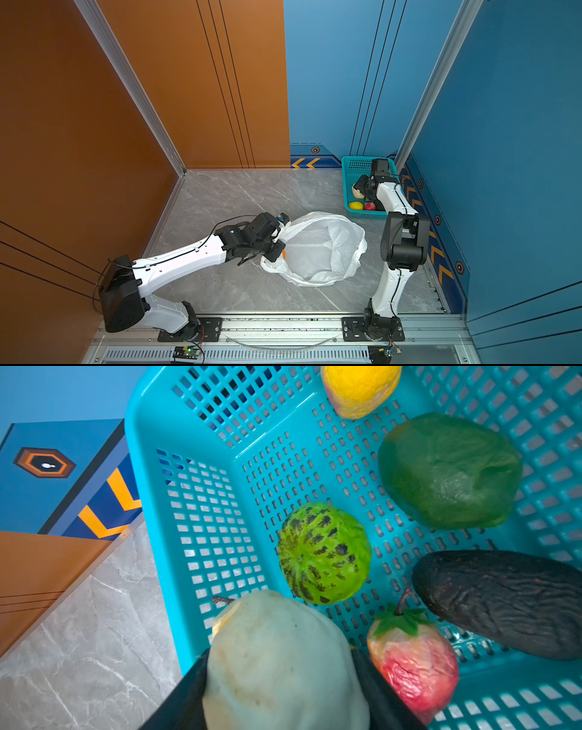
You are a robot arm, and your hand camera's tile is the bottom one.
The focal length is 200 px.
Where is the teal basket at [202, 429] left-right relative to the gripper fingers, and how far (centimeters)? Tell me briefly. Answer: For the teal basket at [202, 429]: 8.4 centimeters to the left.
Operator check: the striped melon at [324, 553] left or right of TCP? Tell me briefly. Answer: Right.
Report the distance the striped melon at [324, 553] lies ahead of the fingertips along the gripper's heading. [centimeters] Tell me briefly. Answer: Estimated 5.2 centimeters.
in the cam frame, jaws up or down toward the striped melon at [324, 553]
Tell me briefly. Answer: Up, in its own frame.
Along the approach direction, how far must the gripper still advance to reach the teal basket at [202, 429] (centimeters)? Tell me briefly. Answer: 18.0 centimeters from the fingertips.
